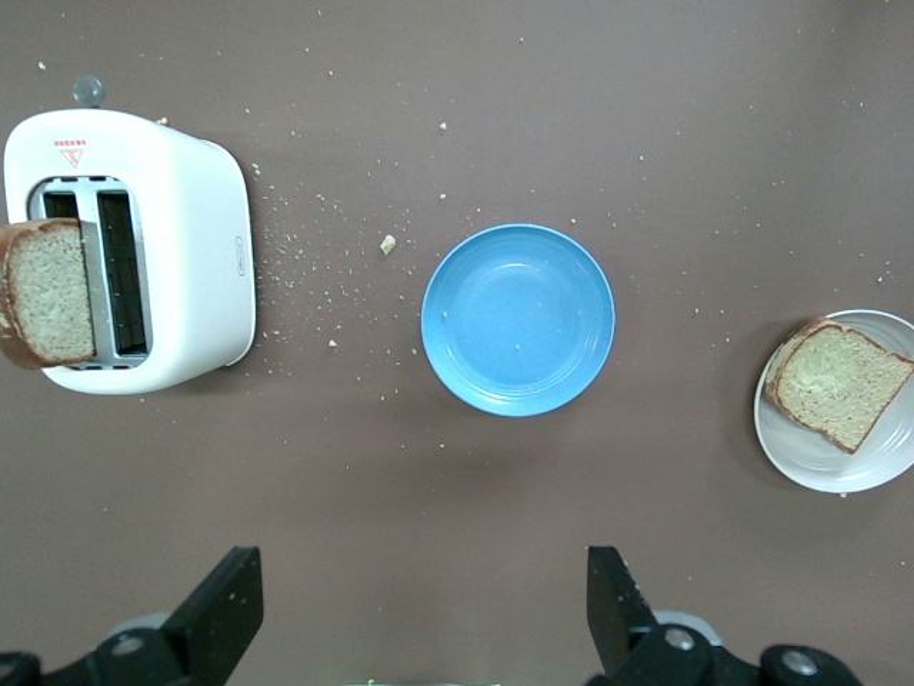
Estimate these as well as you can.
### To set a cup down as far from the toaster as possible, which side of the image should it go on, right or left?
Right

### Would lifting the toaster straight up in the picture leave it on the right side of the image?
No

